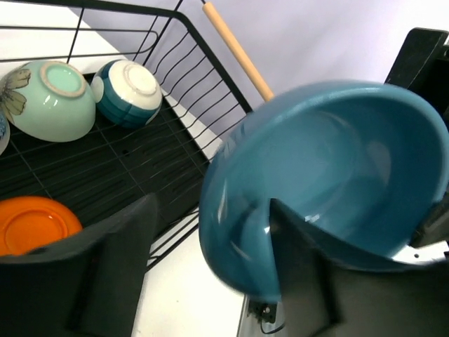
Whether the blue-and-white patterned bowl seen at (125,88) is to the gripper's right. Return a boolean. False
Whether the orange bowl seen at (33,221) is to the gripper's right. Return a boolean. False
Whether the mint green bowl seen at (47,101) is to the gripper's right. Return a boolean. False
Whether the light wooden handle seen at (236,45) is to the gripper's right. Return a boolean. True
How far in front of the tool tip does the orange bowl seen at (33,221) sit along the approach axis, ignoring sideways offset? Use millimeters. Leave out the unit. 47
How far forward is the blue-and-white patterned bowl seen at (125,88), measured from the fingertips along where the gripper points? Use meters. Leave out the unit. 0.276
